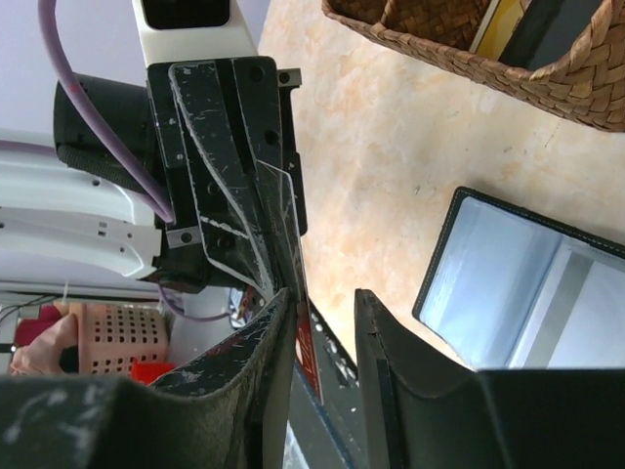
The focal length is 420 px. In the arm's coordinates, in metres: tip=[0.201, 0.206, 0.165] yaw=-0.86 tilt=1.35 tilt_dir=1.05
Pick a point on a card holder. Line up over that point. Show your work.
Card holder: pixel (543, 297)
Spot straight below the gripper: (554, 321)
Gap right in the picture ~ -0.005 m
Gap up in the picture ~ 0.014 m
Picture right, in the arm's axes = (cos(yaw), sin(yaw)) = (cos(-0.86), sin(-0.86)) = (0.652, -0.758)
Picture up, in the arm's axes = (-sin(yaw), cos(yaw)) = (0.758, 0.652)
Move = gap right * picture right + gap up * picture up = -0.005 * (0.652, -0.758) + 0.014 * (0.758, 0.652) = (0.007, 0.013) m
Goal = tip + move = (0.201, 0.206) + (0.007, 0.013) = (0.208, 0.219) m
Length of the move = sqrt(0.007**2 + 0.013**2) = 0.015 m
Already lined up (within 0.02 m)? 0.015 < 0.02, so yes
